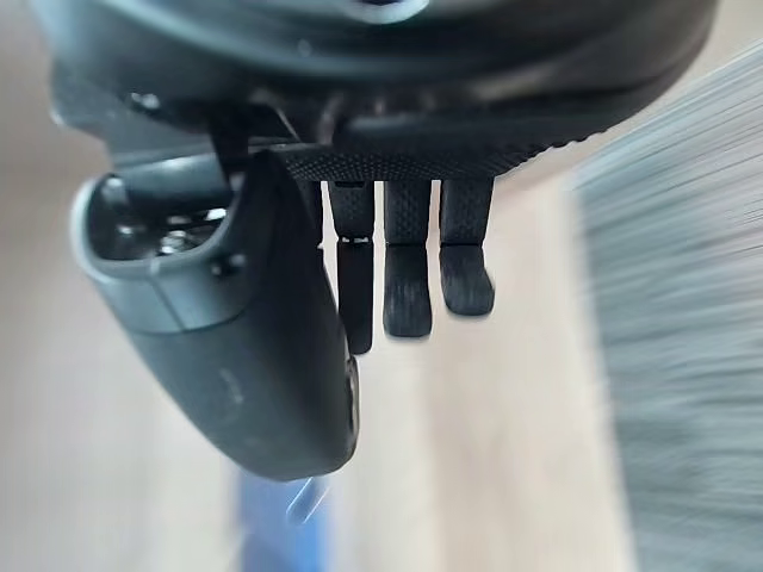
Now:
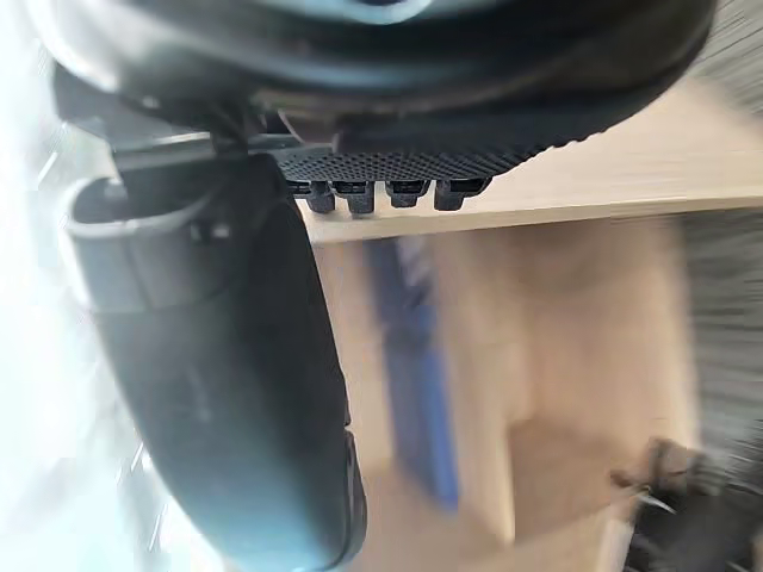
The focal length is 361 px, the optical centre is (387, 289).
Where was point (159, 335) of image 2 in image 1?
moved
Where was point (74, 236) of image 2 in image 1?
moved
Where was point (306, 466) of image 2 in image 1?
on the gripper
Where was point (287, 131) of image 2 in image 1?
on the gripper
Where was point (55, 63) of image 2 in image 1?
on the gripper
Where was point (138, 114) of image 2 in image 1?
on the gripper
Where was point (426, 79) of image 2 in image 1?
on the gripper
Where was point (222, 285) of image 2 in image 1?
on the gripper
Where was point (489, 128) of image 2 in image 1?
on the gripper
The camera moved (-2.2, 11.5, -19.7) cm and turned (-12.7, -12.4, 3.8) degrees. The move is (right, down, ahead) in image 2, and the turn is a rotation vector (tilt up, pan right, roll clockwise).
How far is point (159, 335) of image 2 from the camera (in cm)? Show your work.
Match in image 1: it moved, so can't triangulate
Depth ≈ 4.9 cm
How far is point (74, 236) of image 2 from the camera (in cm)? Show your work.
Match in image 1: it moved, so can't triangulate
Depth ≈ 4.3 cm
